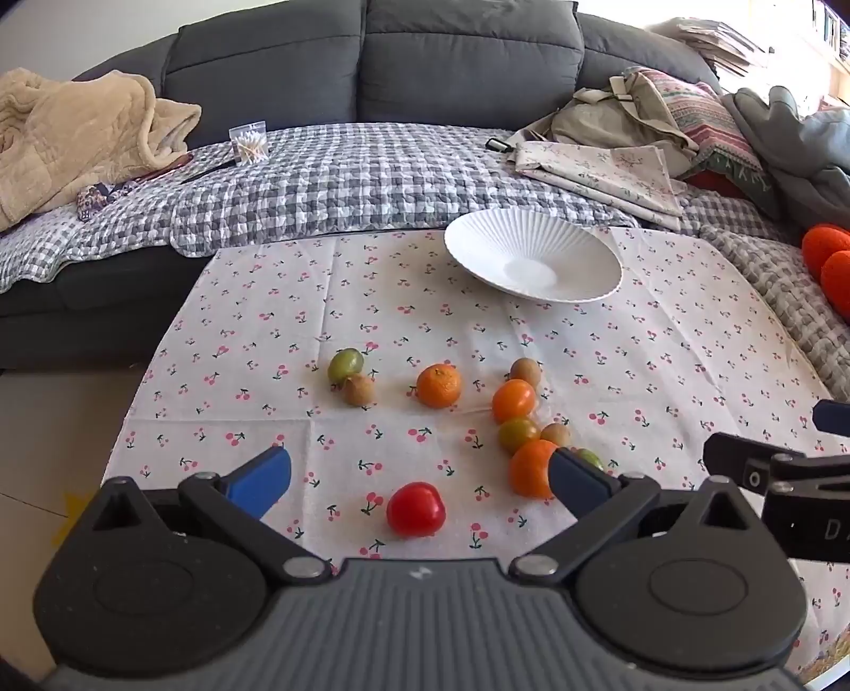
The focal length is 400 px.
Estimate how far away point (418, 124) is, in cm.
87.6
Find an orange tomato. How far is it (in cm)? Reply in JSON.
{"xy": [515, 399], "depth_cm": 30.3}
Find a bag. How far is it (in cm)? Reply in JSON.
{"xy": [624, 116], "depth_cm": 69.3}
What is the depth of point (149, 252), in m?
0.52
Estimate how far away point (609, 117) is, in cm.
71.0
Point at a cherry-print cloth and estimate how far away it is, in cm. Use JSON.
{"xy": [683, 356], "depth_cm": 36.8}
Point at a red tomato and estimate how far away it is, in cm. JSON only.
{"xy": [414, 510], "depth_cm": 23.8}
